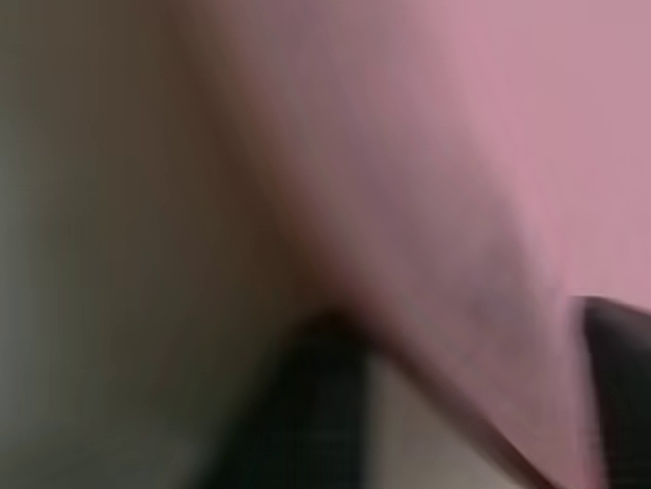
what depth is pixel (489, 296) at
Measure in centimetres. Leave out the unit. 11
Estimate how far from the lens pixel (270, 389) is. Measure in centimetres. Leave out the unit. 8
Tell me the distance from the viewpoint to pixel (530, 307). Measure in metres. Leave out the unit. 0.11
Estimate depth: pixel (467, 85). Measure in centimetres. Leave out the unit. 12
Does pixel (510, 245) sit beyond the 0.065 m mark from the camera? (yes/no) yes
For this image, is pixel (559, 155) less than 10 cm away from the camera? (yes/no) no
